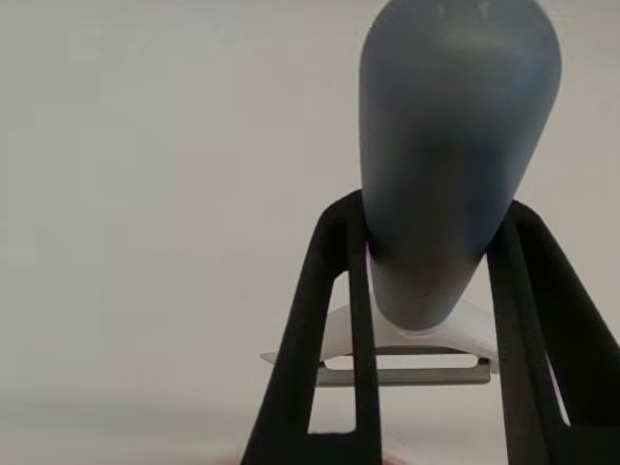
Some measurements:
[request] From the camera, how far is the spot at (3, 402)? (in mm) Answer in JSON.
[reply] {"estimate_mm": 362}
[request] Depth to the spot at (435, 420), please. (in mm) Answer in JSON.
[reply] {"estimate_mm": 339}
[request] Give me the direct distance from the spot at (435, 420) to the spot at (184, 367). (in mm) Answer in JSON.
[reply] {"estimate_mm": 132}
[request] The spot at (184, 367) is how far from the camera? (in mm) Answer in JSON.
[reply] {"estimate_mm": 359}
